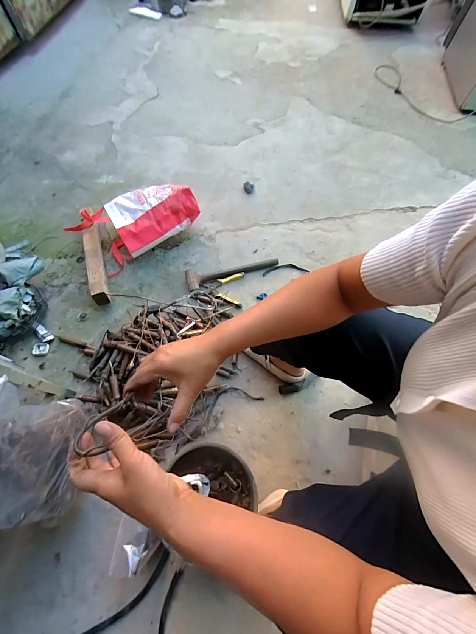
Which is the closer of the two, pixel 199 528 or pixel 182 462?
pixel 199 528

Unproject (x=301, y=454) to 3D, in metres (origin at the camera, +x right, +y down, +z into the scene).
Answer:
(0.181, 0.394, 0.811)

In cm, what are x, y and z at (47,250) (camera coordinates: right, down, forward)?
(-77.4, -27.0, 107.5)

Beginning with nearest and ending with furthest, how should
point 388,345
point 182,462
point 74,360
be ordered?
point 388,345 → point 182,462 → point 74,360

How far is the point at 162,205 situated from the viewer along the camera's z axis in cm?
97.6

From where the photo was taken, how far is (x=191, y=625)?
639 millimetres

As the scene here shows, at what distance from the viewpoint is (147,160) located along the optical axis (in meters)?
1.318

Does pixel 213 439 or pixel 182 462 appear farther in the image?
pixel 213 439

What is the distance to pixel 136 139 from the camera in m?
1.320

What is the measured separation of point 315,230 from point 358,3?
175.3cm

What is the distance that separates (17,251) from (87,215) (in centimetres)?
35.7

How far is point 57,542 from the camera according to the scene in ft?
2.301

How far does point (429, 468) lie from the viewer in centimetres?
26.3

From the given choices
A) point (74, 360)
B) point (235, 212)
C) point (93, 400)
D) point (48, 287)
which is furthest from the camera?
point (235, 212)

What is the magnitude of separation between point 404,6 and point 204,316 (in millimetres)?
2505

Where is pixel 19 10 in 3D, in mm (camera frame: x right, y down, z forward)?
(-1065, -1495, 1250)

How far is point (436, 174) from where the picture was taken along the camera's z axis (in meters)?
1.376

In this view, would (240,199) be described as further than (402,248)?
Yes

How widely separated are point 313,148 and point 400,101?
74.1 centimetres

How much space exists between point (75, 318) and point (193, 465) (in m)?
0.625

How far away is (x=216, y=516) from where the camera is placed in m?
0.288

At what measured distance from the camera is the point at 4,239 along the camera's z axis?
1.093 m

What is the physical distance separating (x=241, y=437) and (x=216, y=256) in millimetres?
652
